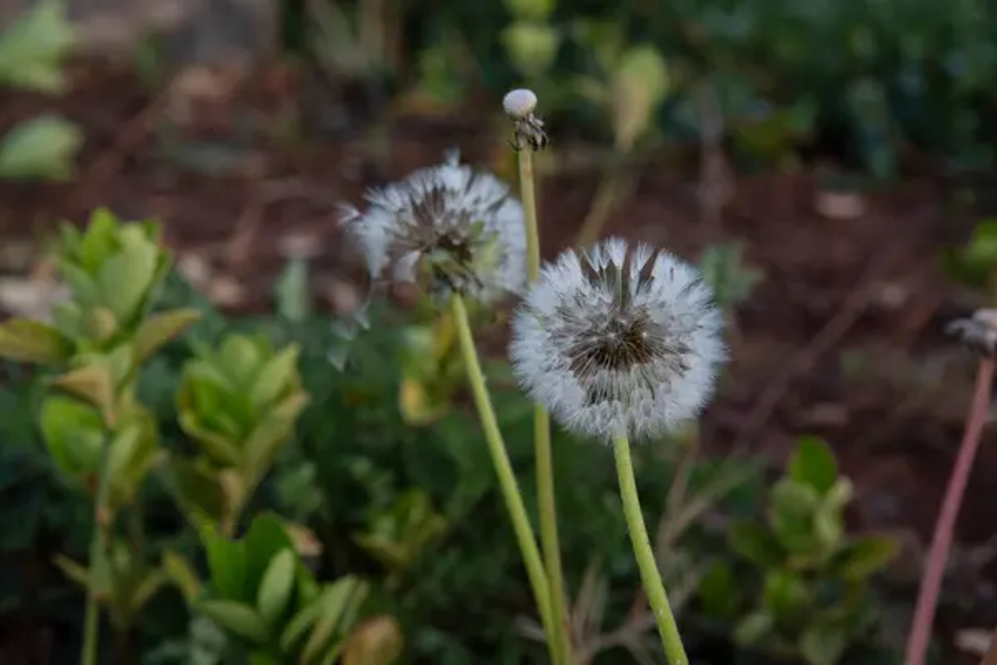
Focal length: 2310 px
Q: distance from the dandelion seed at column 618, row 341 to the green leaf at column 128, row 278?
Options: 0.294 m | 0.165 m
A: 0.165 m
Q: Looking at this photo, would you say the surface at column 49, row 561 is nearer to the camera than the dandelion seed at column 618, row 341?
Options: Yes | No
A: No
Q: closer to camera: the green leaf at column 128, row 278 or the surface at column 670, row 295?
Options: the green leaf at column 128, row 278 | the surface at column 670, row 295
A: the surface at column 670, row 295
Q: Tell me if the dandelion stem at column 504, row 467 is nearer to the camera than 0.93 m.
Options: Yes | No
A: Yes
